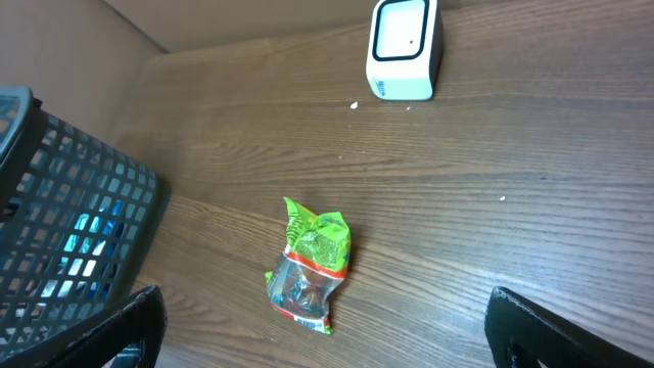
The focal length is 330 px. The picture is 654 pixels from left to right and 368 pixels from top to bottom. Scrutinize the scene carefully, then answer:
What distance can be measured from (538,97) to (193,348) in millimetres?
601

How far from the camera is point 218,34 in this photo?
0.784 meters

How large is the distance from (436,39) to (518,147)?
17.5 cm

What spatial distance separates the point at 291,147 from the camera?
1.855 feet

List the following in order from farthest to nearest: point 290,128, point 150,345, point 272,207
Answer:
point 290,128
point 272,207
point 150,345

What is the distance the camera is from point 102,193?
0.567 m

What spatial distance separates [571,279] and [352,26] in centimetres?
50.7

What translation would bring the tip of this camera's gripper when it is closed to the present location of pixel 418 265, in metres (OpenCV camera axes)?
(0.114, 0.064, 0.302)

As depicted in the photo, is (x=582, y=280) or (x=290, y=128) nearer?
(x=582, y=280)

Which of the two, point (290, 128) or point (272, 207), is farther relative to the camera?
point (290, 128)

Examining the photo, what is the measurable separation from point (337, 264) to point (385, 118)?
226 mm

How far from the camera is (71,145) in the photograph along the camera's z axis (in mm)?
521

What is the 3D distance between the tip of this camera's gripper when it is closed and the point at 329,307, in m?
0.360

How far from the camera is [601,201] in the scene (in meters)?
0.331

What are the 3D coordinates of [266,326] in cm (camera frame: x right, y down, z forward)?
(-8.2, 20.4, 46.7)

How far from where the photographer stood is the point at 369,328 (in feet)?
1.306

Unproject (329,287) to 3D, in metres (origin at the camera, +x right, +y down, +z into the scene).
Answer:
(0.007, 0.130, 0.411)

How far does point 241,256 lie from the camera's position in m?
0.534

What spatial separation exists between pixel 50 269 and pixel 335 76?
555mm

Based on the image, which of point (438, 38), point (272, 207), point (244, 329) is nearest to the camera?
point (438, 38)

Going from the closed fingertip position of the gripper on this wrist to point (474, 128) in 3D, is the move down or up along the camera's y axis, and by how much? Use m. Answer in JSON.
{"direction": "up", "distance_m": 0.104}

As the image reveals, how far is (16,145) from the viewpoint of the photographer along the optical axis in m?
0.454

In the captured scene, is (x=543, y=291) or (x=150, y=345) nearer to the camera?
(x=150, y=345)

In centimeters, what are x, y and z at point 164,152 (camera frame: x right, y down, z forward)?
(-36.5, -6.8, 75.5)

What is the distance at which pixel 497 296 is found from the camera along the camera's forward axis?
0.090 metres

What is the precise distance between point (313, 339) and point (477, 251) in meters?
0.232

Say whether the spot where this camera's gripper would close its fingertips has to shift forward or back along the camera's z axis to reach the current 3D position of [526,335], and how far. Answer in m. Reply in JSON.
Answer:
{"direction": "back", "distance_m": 0.019}
